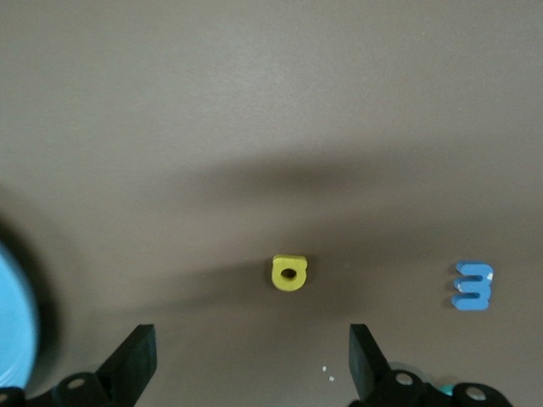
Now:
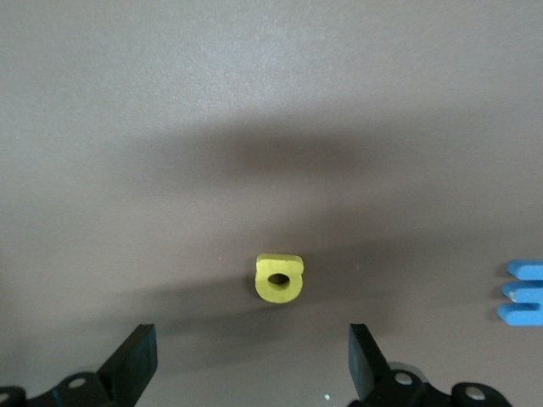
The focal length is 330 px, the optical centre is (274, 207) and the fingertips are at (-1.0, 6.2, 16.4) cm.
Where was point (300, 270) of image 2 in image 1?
[305, 266]
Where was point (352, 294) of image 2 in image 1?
[342, 285]
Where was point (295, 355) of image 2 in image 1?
[300, 333]
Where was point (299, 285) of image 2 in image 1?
[303, 277]
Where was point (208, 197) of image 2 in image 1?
[239, 213]
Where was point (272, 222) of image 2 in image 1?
[285, 230]
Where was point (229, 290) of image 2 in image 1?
[252, 280]
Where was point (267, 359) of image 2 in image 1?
[278, 335]
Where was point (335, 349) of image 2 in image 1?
[330, 329]
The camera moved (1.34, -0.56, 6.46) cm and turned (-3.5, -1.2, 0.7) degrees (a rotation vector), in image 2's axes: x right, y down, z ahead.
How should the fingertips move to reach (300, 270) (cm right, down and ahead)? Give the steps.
Same point in image 1: (305, 266)
Lens distortion: small
Corrected for the turn = (305, 266) rotated by (3.5, 1.2, -0.7) degrees = (312, 245)
Parallax in y = 245 - 270 = -25 px
Pixels from centre = 245 - 207 = 38 px
Depth = (focal length · move down - pixels from centre · move ahead) / parallax = (330 · (-0.56) - 38 · 6.46) / (-25) = (-184.8 - 245.48) / (-25) = -430.28 / (-25) = 17.2 cm
Right of the camera = (x - centre x) · depth / focal length = (300 - 274) · 17.2 / 330 = 1.4 cm
Down from the camera = (y - centre y) · depth / focal length = (270 - 207) · 17.2 / 330 = 3.3 cm
From the fingertips = (right, down, depth) - fingertips = (1.4, 3.3, 17.2) - (-1.0, 6.2, 16.4) = (2.4, -2.9, 0.8) cm
Would closing now pinch that exact spot? no
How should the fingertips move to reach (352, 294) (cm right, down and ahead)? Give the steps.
Same point in image 1: (342, 285)
Lens distortion: small
Corrected for the turn = (342, 285) rotated by (3.5, 1.2, -0.7) degrees = (349, 263)
Parallax in y = 263 - 294 = -31 px
Pixels from centre = 263 - 207 = 56 px
Depth = (focal length · move down - pixels from centre · move ahead) / parallax = (330 · (-0.56) - 56 · 6.46) / (-31) = (-184.8 - 361.76) / (-31) = -546.56 / (-31) = 17.6 cm
Right of the camera = (x - centre x) · depth / focal length = (352 - 274) · 17.6 / 330 = 4.2 cm
Down from the camera = (y - centre y) · depth / focal length = (294 - 207) · 17.6 / 330 = 4.6 cm
From the fingertips = (right, down, depth) - fingertips = (4.2, 4.6, 17.6) - (-1.0, 6.2, 16.4) = (5.2, -1.6, 1.2) cm
Would closing now pinch that exact spot? no
